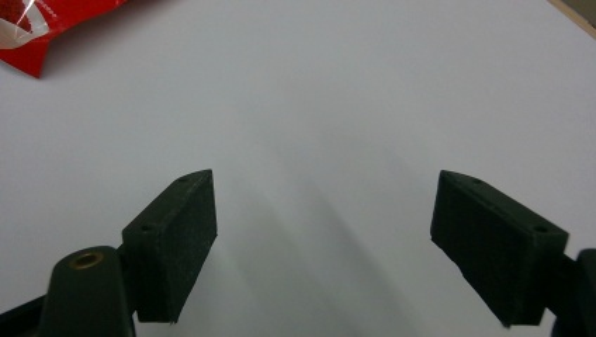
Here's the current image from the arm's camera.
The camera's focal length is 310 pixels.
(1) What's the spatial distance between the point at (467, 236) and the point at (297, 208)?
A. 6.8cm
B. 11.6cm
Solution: A
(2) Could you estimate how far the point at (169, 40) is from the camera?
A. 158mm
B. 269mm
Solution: A
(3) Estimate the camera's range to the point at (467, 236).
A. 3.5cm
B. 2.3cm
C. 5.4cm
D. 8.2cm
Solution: D
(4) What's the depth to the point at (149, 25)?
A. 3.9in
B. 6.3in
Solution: B
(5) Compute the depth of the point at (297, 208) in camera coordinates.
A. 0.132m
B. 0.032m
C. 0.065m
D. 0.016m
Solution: A
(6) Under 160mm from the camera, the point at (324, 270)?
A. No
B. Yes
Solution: B
